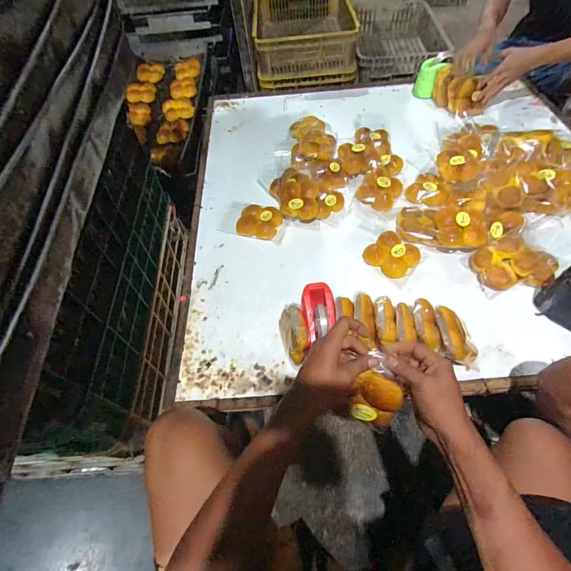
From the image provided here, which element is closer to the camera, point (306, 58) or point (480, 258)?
point (480, 258)

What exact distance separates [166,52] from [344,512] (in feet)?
6.08

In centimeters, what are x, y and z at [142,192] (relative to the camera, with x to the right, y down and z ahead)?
(-29.4, -19.1, 68.1)

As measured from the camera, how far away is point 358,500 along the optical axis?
32.59 inches

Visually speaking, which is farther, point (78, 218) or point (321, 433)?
point (321, 433)

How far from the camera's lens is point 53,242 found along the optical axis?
1.101 feet

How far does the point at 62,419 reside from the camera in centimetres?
43.3

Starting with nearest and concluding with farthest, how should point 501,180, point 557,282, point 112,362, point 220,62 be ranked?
point 112,362 < point 557,282 < point 501,180 < point 220,62

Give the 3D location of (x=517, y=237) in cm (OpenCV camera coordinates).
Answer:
(55.0, -11.3, 78.3)

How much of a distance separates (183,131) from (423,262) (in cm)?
98.3

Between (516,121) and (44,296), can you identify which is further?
(516,121)

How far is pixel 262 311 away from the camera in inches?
31.16

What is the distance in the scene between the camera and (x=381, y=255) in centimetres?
81.6

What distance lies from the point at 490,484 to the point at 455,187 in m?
0.78

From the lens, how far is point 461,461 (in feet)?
1.23

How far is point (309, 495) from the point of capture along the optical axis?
84.1 centimetres

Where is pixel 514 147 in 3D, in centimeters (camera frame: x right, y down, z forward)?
(62.8, -37.9, 90.7)

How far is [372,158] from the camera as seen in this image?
0.98 m

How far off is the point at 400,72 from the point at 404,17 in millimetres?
522

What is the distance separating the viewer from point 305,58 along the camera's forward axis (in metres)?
1.37

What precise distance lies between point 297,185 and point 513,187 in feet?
1.79

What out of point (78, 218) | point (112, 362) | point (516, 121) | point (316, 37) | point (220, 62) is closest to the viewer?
point (78, 218)

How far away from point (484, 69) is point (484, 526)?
128.1 cm
